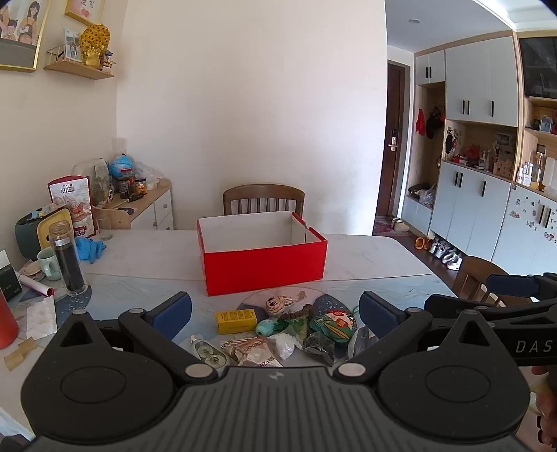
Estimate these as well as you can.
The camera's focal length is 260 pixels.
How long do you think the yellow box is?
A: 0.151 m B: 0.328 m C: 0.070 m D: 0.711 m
C
